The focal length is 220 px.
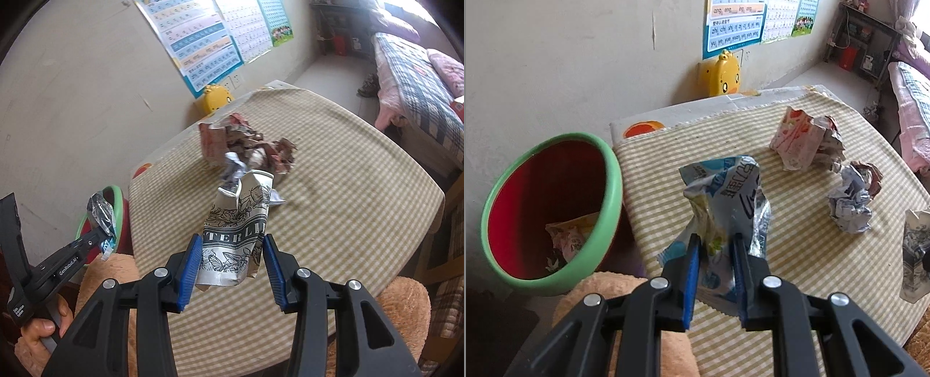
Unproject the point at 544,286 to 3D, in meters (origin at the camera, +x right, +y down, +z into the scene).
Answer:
(-0.169, 0.105, 0.181)

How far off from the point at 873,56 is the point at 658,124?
2540mm

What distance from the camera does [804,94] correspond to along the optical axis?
448 mm

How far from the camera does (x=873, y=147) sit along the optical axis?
1.174ft

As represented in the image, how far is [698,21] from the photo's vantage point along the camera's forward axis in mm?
530

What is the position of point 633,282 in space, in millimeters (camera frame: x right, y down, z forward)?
(-52, 74, 161)

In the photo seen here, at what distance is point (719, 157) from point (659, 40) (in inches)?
15.91

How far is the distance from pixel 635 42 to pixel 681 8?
16.7 cm

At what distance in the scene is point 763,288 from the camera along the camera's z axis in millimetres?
72

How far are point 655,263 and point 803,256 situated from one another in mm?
173

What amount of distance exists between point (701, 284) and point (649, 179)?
20.7 cm

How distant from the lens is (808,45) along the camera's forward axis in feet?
4.221

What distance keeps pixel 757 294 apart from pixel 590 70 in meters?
0.519

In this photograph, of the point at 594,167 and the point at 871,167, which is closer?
the point at 871,167

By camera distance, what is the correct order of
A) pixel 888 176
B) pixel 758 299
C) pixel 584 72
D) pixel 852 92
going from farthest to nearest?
pixel 852 92, pixel 584 72, pixel 888 176, pixel 758 299

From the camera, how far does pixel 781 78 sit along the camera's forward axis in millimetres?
1248

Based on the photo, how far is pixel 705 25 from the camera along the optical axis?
0.558 metres

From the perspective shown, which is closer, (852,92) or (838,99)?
(838,99)

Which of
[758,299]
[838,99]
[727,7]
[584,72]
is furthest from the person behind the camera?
[727,7]

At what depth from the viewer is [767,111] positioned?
0.396m

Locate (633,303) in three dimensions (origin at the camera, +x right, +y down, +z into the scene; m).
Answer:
(-0.023, 0.039, 0.066)

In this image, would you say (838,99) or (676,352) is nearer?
(676,352)

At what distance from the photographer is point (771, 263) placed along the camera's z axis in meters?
0.233
